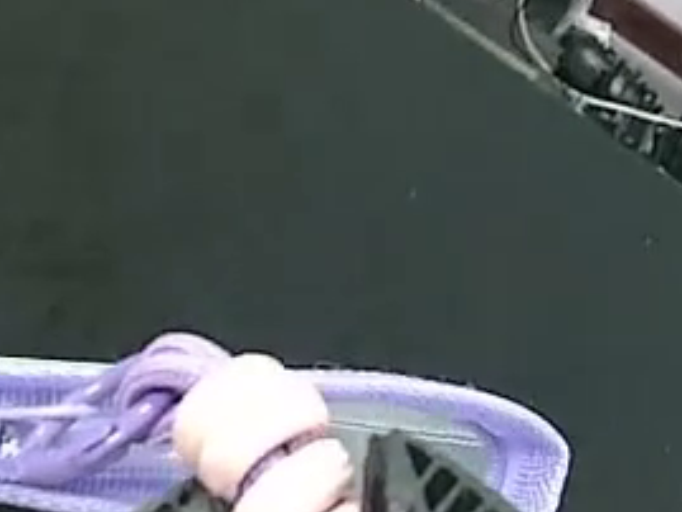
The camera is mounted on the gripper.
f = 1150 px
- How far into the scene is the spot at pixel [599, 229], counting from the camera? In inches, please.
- 21.0in or so.
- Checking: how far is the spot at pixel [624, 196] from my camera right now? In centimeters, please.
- About 55.3cm from the camera.
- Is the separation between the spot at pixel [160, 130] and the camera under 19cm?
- No
